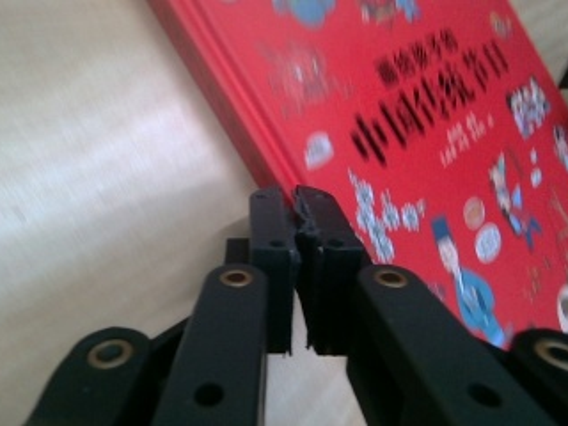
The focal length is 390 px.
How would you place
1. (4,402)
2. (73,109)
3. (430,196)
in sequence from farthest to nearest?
(430,196) → (73,109) → (4,402)

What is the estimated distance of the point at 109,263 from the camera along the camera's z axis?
3.67 inches

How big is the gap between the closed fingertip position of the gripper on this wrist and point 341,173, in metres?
0.024

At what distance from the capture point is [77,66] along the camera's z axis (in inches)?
3.92

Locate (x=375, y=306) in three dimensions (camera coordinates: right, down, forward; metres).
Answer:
(0.015, 0.015, 0.065)

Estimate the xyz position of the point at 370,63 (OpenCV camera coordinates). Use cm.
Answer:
(3.1, -5.5, 14.3)

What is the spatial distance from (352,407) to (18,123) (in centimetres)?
12.3

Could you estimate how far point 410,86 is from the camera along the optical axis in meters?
0.154

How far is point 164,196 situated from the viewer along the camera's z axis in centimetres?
10.4

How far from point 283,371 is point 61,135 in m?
0.088

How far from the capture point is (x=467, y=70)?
17.9 cm

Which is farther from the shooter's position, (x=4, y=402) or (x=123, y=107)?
(x=123, y=107)

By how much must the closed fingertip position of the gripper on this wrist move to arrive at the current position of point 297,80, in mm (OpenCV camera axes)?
(4, -42, 6)

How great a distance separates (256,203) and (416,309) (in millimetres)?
42

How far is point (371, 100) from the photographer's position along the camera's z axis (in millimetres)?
139

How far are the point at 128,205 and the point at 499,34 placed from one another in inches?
7.85

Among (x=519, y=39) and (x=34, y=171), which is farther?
(x=519, y=39)

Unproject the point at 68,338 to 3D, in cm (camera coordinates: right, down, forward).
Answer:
(-5.0, 2.9, 8.5)

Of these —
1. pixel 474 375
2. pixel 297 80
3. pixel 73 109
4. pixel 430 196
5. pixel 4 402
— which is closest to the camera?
pixel 474 375

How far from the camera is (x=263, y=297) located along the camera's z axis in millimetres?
64

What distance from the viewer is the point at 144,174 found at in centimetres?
10.3

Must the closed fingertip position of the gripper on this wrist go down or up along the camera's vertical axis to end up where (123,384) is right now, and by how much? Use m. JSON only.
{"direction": "down", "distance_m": 0.021}

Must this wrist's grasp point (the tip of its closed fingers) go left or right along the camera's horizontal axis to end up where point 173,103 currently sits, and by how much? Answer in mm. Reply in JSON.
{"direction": "left", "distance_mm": 33}

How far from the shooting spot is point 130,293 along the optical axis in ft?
0.310

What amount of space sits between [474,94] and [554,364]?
147mm

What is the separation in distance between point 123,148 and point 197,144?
0.85 inches

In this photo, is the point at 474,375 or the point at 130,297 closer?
the point at 474,375
